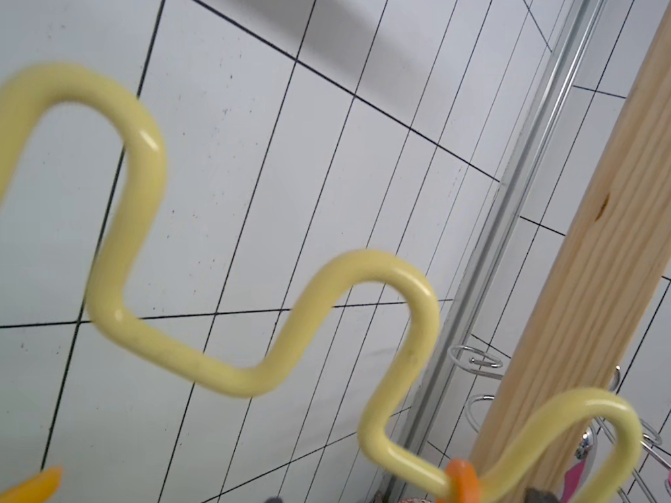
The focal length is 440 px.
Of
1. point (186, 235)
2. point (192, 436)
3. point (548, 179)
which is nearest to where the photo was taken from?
point (186, 235)

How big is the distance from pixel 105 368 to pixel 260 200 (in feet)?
0.404

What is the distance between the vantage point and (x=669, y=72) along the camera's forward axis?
0.605 feet

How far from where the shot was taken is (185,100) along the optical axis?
0.235 metres

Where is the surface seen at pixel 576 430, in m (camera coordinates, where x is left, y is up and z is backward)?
(-0.120, -0.083, -0.203)

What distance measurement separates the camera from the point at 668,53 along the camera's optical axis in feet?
0.608

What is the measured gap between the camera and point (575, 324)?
20.5 centimetres

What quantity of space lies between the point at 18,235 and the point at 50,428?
0.343 ft

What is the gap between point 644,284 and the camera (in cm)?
18.8

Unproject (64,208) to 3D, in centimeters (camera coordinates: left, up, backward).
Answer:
(11.8, 1.8, -21.9)

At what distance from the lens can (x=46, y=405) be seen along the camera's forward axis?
0.818 feet

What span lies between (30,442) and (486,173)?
0.458 m

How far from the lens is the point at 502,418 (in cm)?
22.5

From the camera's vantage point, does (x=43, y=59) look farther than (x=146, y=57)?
No

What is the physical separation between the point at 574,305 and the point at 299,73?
0.198m

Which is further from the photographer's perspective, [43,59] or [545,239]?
[545,239]

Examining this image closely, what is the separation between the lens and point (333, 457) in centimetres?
50.0

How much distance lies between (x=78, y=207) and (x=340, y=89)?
167 mm

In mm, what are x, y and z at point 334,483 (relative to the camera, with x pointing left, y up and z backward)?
(-3, -258, -527)

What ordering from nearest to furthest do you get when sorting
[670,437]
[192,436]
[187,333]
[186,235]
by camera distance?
[186,235] → [187,333] → [192,436] → [670,437]

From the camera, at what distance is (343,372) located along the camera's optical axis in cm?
44.8

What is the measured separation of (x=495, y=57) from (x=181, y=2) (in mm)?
313

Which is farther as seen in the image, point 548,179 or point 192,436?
point 548,179
